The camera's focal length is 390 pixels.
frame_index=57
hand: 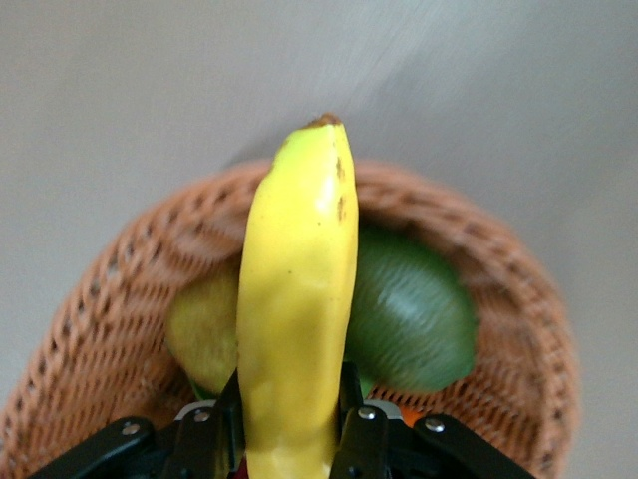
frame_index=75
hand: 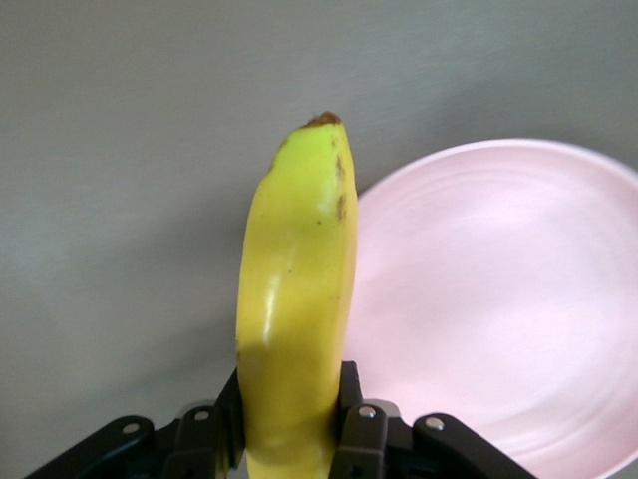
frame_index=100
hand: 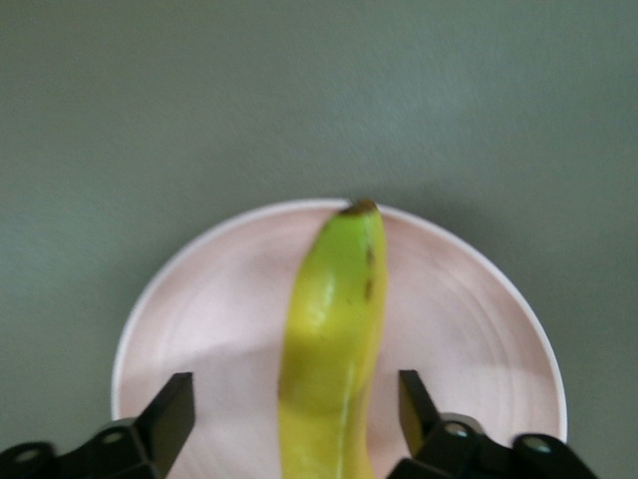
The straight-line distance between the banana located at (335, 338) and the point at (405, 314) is 52 mm.
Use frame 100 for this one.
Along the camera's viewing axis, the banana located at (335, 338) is 146 mm out.
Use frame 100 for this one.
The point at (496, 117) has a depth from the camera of 174 mm.
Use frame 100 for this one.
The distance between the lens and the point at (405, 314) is 184 mm.
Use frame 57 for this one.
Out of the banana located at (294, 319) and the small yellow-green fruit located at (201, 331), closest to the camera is the banana.
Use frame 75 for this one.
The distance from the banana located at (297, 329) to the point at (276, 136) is 120 mm.
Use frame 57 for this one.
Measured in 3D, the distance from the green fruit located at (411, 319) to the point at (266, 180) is 81 mm.
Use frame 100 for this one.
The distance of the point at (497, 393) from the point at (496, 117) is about 130 mm.
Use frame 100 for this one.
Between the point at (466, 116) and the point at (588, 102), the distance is 53 mm.
